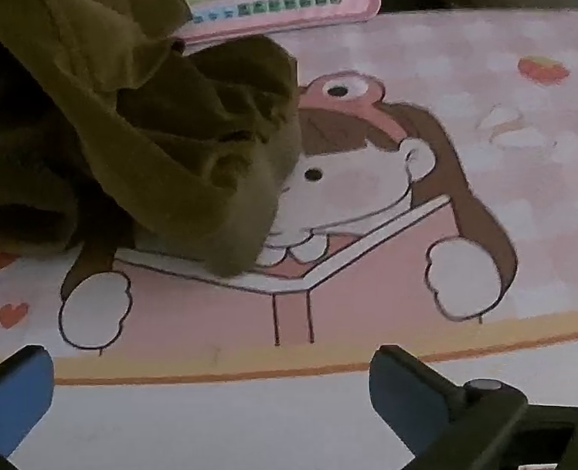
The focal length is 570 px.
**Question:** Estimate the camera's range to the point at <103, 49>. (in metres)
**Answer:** 0.212

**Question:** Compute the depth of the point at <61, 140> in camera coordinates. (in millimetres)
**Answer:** 226

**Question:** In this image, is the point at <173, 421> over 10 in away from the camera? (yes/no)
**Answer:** no

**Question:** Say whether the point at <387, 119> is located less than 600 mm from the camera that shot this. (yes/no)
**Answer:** yes

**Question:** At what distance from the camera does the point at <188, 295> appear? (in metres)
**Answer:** 0.245

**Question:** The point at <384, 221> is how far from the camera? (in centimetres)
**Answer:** 26.6

